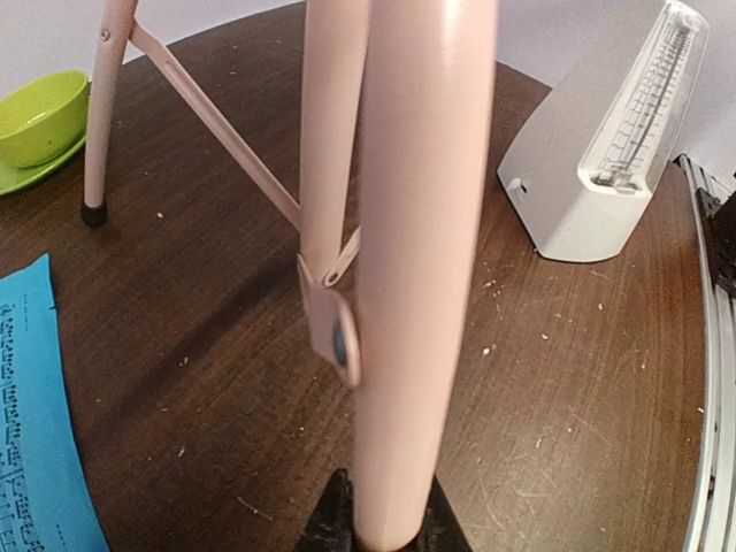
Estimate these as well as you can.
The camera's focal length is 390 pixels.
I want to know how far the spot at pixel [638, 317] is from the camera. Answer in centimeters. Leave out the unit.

25.1

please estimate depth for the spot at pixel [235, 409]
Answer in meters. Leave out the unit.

0.175

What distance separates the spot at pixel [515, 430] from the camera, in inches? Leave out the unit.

7.5

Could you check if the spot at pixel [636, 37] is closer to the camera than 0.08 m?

no

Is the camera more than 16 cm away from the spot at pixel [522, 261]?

yes

